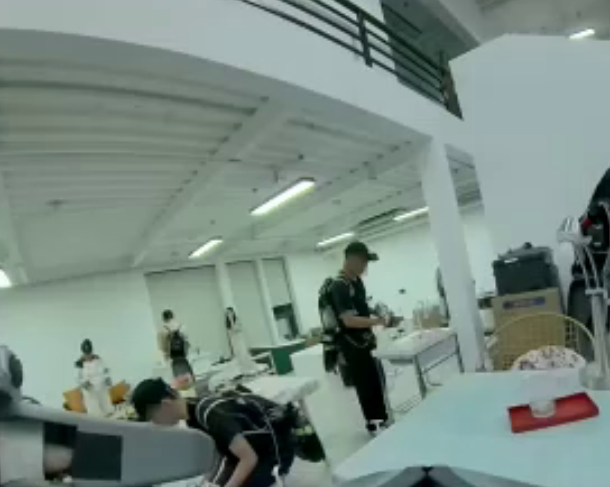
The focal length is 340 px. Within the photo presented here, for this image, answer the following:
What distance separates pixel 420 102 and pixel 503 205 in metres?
1.394

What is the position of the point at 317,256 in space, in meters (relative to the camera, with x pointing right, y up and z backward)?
(0.212, -0.236, -6.273)

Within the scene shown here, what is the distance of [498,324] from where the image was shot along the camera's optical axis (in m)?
2.502

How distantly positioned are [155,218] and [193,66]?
3.270 meters

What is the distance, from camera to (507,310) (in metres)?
2.443

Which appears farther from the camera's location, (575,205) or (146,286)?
(146,286)

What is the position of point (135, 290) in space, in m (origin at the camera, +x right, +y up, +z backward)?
(-2.957, -0.719, -6.074)

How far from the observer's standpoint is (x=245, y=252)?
20.219ft

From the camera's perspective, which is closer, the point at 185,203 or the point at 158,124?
the point at 158,124

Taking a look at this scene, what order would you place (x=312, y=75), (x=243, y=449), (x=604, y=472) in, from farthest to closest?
1. (x=312, y=75)
2. (x=243, y=449)
3. (x=604, y=472)

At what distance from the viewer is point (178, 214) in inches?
165.90

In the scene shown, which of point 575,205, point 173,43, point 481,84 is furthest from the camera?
point 481,84

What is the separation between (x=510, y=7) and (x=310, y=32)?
5.050 meters

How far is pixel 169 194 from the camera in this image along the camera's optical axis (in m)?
4.096

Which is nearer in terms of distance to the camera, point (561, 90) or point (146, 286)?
point (561, 90)

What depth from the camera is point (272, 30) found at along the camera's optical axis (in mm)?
2189

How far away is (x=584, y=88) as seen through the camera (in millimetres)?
2557

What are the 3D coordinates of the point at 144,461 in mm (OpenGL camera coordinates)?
(-83, -96, -146)

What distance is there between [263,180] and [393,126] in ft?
6.153

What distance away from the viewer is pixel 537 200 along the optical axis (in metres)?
2.938

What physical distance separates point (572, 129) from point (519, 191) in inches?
34.01

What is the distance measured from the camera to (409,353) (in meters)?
2.288

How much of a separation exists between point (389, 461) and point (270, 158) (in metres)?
3.392
